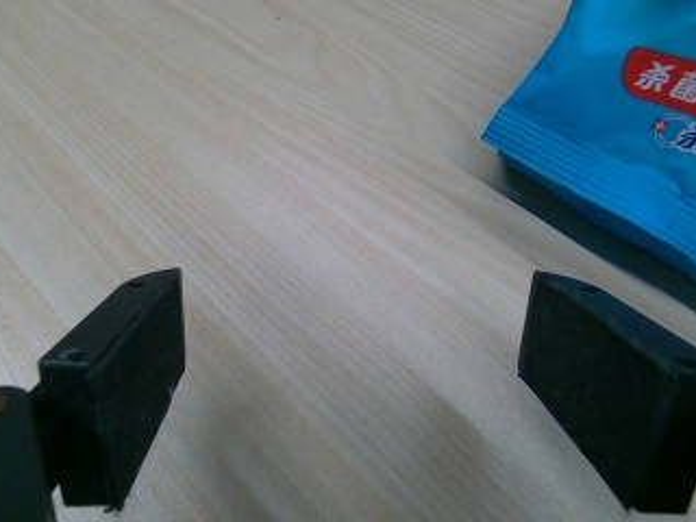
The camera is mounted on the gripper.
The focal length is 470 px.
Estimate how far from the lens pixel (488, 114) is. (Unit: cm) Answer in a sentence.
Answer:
I'd estimate 18.5 cm.
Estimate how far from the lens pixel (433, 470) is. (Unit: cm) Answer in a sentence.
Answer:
Its depth is about 10.9 cm.
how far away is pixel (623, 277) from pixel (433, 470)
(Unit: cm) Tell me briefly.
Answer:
Roughly 8.4 cm in a straight line.
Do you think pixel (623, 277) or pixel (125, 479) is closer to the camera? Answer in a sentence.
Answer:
The nearer one is pixel (125, 479).
